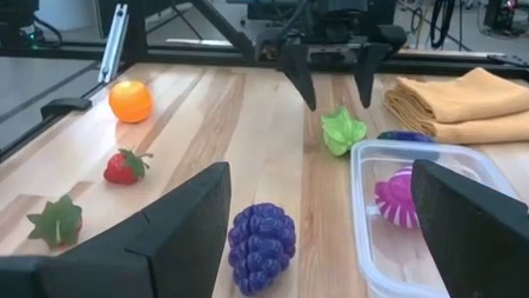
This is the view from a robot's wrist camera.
Suppose the lens faces north horizontally: is the strawberry at (126, 165) more to the west or east of the image centre?
west
To hold on to the strawberry at (126, 165) with a single half-width crop, which side should I cut away, right or left?
right
With pixel x increasing to the right, is the cloth at (470, 108)'s x-coordinate minus the image centre's x positive or negative?
positive
Would a small pan to the right move the cloth at (470, 108) closer to the edge of the picture?
no
